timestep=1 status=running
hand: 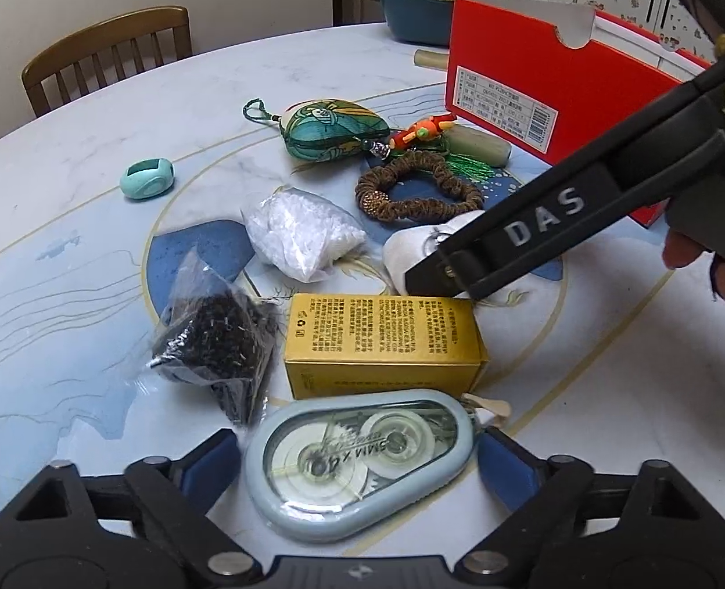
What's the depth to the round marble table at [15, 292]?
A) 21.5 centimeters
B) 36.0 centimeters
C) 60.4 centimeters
A)
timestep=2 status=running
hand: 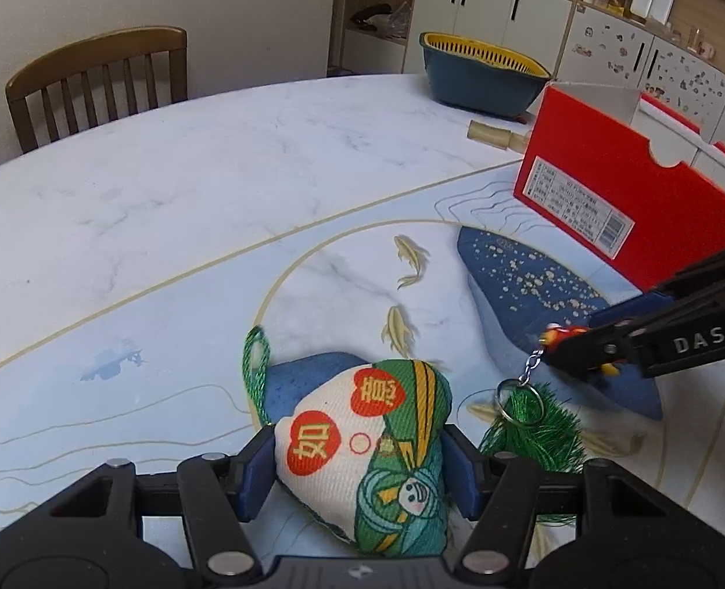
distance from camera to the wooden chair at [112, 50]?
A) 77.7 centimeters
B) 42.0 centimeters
A)
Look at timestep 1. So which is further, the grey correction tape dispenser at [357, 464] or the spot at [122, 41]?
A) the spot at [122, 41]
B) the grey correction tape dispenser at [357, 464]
A)
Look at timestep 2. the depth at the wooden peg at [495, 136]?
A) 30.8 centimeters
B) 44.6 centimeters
B)
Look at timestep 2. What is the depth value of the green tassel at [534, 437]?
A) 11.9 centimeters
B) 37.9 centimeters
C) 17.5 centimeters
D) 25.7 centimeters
C)
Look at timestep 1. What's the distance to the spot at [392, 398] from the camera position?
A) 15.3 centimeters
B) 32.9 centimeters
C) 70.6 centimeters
A)
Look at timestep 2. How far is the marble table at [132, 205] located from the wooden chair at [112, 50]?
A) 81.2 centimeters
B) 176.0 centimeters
A)
